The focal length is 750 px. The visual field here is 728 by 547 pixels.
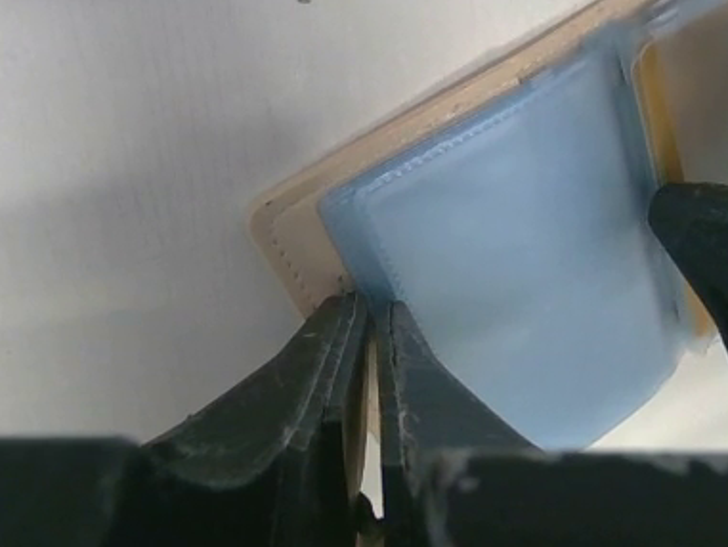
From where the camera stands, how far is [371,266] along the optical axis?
14.6 centimetres

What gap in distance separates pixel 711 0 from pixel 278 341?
11.4 centimetres

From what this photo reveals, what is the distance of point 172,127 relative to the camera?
0.122 metres

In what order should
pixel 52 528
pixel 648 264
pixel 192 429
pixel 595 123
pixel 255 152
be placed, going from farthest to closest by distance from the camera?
pixel 648 264
pixel 595 123
pixel 255 152
pixel 192 429
pixel 52 528

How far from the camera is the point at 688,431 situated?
0.723 feet

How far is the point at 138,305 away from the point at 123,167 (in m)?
0.026

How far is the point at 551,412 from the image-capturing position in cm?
18.3

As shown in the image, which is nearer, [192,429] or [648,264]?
[192,429]

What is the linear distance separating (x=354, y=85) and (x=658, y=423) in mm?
141

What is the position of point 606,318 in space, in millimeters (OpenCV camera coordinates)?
(58, 11, 177)

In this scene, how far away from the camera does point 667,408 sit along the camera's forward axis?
0.687ft

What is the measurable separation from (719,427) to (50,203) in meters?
0.201

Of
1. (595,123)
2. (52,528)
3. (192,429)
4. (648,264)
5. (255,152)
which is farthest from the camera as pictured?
(648,264)

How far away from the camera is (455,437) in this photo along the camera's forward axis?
3.07 inches

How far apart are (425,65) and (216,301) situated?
0.192 ft

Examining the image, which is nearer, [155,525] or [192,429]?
[155,525]

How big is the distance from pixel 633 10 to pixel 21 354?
132 mm

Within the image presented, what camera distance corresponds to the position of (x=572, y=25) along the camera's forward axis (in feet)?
0.458

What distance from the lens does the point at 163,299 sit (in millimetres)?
136

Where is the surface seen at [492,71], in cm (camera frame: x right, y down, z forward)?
(2.4, -3.9, 13.8)

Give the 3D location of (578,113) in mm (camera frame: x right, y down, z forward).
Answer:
(43, -33, 147)

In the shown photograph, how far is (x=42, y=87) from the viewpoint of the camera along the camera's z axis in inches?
4.41

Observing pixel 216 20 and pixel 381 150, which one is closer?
pixel 216 20
